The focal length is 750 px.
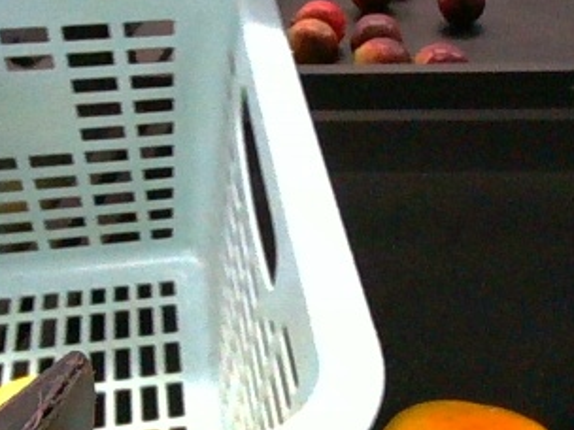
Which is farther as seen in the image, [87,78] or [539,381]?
[539,381]

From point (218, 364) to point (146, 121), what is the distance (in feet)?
0.435

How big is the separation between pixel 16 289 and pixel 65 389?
1.246 ft

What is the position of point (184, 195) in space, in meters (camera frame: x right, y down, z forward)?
(-0.058, -0.011, 0.435)

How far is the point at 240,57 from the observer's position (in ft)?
1.051

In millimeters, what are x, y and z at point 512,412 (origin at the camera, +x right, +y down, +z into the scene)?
(165, 145, 541)

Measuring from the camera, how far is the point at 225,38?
0.367 m

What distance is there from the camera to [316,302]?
215 millimetres

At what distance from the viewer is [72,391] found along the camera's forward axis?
0.305 ft

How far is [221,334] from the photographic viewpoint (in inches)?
15.30

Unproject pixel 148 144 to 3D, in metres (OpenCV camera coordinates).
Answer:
(-0.073, -0.038, 0.407)

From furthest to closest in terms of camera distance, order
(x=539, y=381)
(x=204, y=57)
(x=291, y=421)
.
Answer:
(x=539, y=381) → (x=204, y=57) → (x=291, y=421)

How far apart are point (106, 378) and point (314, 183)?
0.209 m

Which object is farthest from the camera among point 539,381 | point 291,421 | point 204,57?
point 539,381

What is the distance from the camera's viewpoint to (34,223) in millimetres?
435

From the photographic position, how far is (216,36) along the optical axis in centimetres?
36.8

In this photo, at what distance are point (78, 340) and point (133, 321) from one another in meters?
0.031

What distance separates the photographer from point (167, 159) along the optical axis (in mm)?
418

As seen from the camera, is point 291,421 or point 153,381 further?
point 153,381

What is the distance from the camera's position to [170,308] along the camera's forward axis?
444 millimetres

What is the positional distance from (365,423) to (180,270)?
286 mm

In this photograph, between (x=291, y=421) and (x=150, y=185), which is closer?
(x=291, y=421)

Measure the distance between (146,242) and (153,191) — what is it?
3.5 cm
